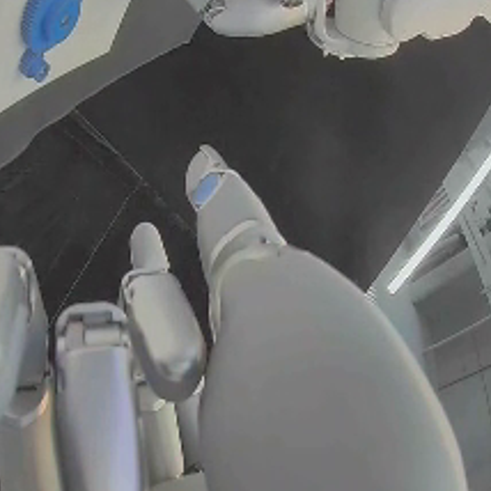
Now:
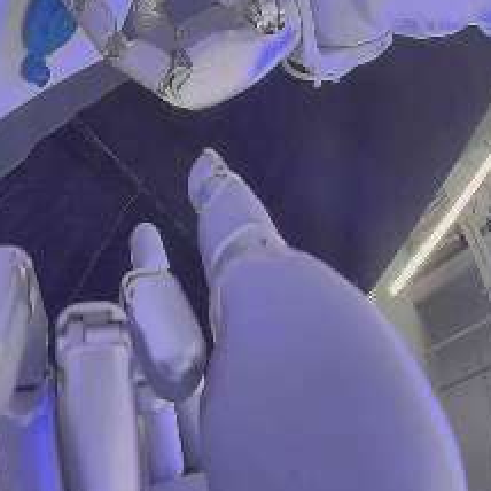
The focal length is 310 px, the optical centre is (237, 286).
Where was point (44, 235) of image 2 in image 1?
[44, 227]
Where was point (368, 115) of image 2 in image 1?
[367, 113]
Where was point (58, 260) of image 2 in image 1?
[57, 252]
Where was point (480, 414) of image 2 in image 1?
[478, 413]
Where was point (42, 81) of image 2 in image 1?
[41, 76]
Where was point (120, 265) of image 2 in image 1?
[120, 261]
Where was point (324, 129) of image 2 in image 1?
[324, 126]
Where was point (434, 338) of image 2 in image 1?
[432, 337]
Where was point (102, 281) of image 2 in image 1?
[101, 273]
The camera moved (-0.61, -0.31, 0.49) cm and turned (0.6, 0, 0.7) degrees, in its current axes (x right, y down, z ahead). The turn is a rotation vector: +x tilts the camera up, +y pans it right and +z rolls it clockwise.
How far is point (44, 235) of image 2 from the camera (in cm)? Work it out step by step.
In image 1: (44, 227)
Lens distortion: too large to triangulate
Depth by eye ≈ 74.4 cm
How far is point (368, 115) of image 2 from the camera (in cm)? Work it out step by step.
In image 1: (367, 113)
Lens distortion: too large to triangulate
Depth by eye ≈ 101.7 cm
